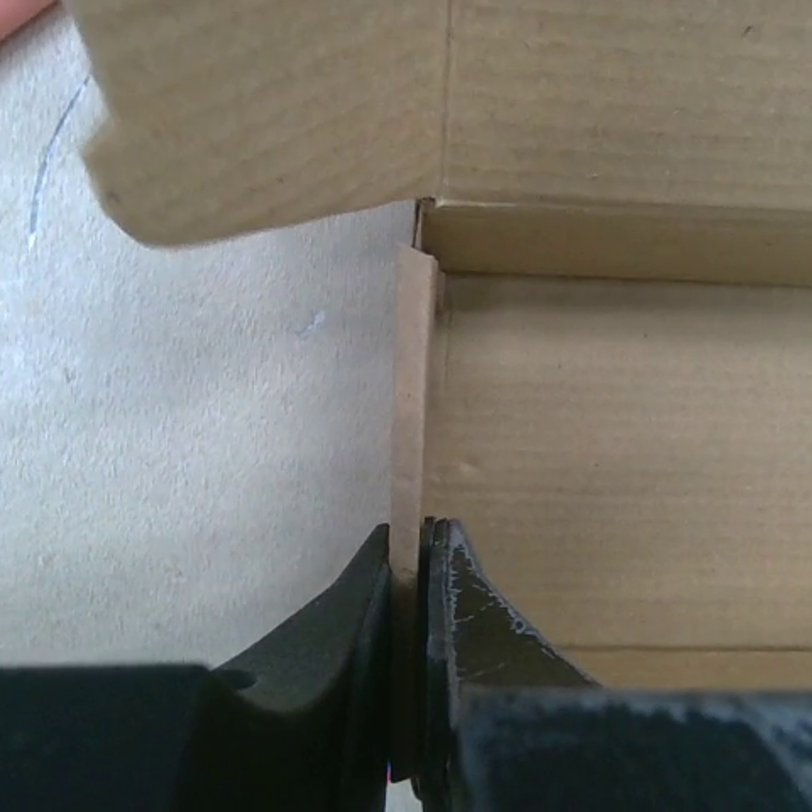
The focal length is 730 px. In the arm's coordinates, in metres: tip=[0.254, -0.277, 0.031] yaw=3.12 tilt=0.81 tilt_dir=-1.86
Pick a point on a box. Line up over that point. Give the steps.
Box: pixel (780, 405)
Where the gripper would land: (402, 511)
Error right in the picture ≈ 0.083 m
Error up in the picture ≈ 0.025 m
Picture right, in the arm's axes = (cos(yaw), sin(yaw)) = (cos(3.12), sin(3.12)) = (-1.000, 0.022)
Picture up, in the arm's axes = (-sin(yaw), cos(yaw)) = (-0.022, -1.000)
Move = error right * picture right + error up * picture up = 0.083 * (-1.000, 0.022) + 0.025 * (-0.022, -1.000) = (-0.084, -0.023) m
New position = tip + move = (0.254, -0.277) + (-0.084, -0.023) = (0.170, -0.300) m
Distance to move = sqrt((-0.084)^2 + (-0.023)^2) = 0.087 m
Lined up before the move (within 0.02 m)? 0.087 >= 0.02, so no
